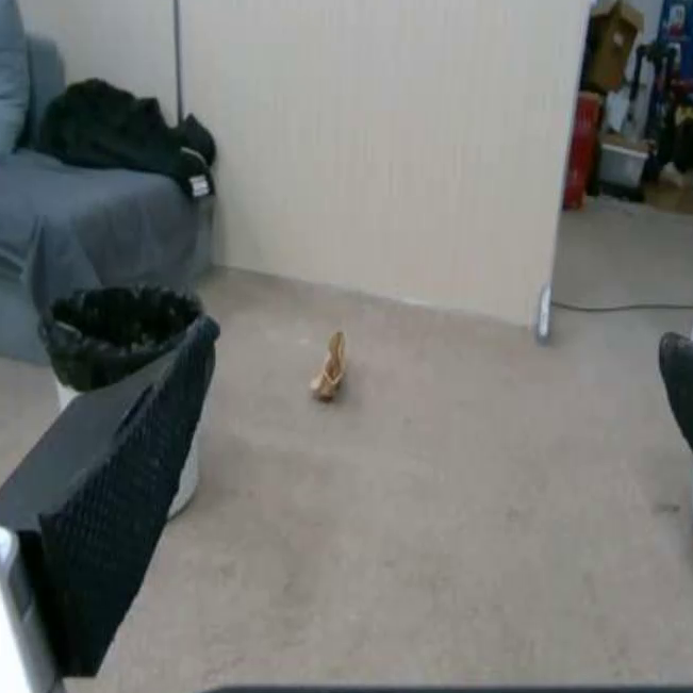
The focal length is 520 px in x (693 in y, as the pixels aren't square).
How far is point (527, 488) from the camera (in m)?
1.050
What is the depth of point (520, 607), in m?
0.804
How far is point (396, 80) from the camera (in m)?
1.648
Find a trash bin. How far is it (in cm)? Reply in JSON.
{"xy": [134, 327], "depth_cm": 92.9}
